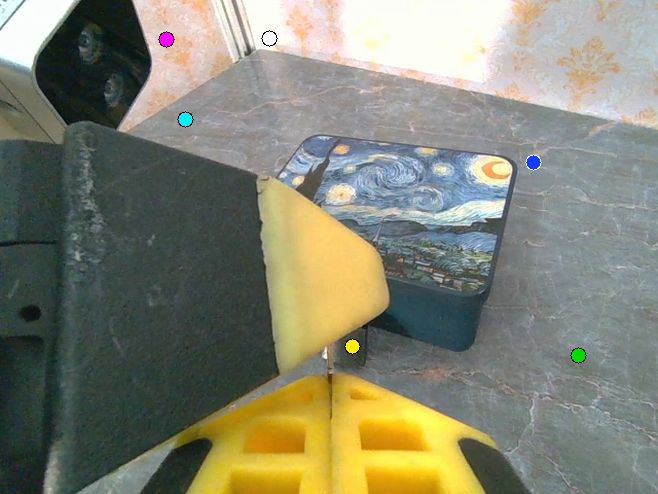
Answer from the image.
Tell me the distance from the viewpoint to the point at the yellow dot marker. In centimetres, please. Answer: 28.4 centimetres
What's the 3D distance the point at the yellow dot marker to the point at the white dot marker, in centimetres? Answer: 62.6 centimetres
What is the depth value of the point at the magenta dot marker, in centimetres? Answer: 65.4 centimetres
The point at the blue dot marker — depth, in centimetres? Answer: 39.4 centimetres
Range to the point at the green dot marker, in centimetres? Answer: 26.3 centimetres
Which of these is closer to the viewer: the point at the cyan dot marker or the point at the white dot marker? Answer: The point at the cyan dot marker
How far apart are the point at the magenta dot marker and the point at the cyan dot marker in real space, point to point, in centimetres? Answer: 18.8 centimetres
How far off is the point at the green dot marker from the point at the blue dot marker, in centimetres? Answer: 20.5 centimetres
